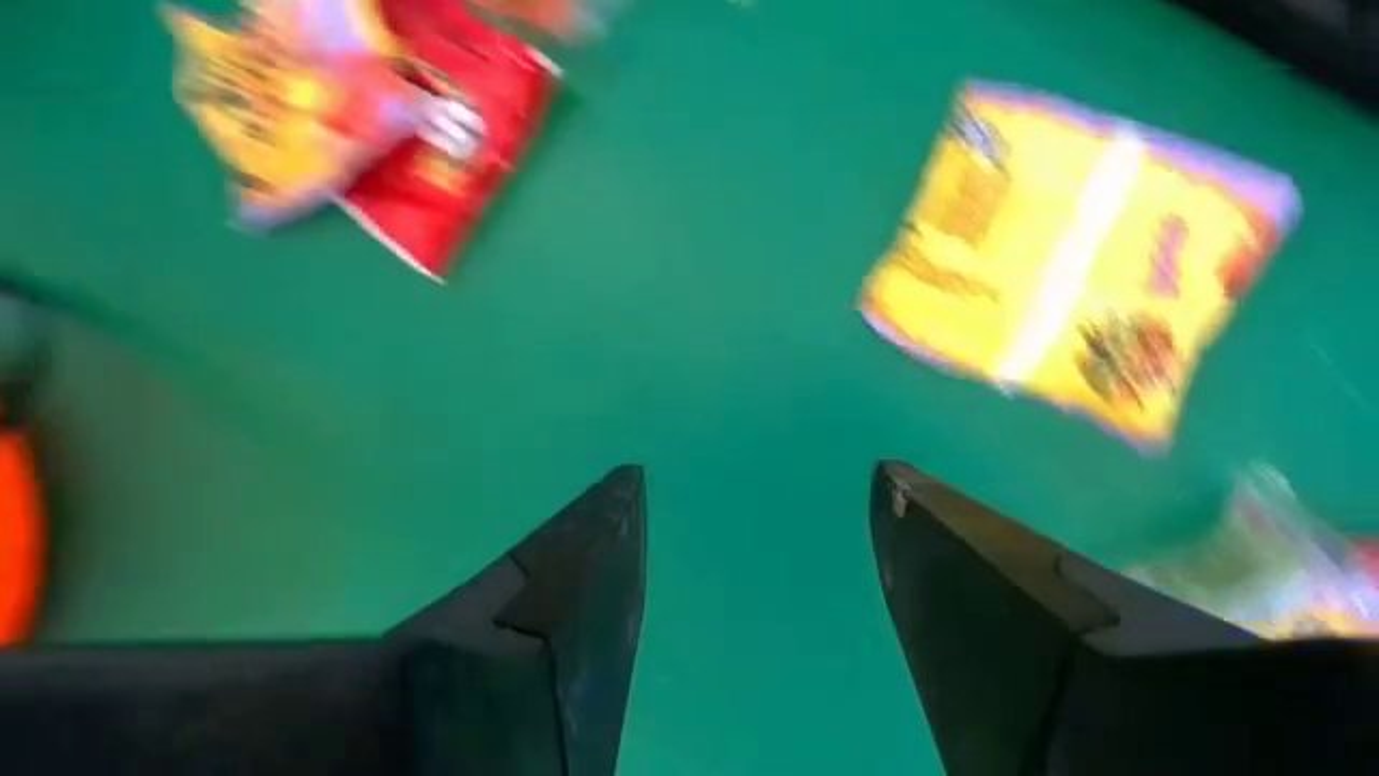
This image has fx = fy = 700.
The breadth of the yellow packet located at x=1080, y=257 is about 8.2 centimetres.
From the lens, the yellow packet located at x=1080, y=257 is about 17.5 centimetres away.
